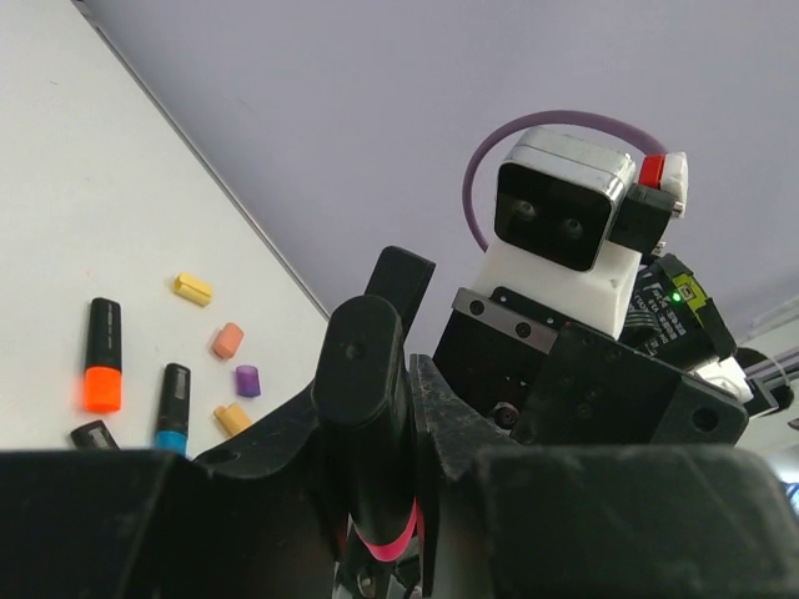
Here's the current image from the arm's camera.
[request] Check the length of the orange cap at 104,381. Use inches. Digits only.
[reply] 1.4
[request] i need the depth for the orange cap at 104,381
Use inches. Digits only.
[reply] 15.0
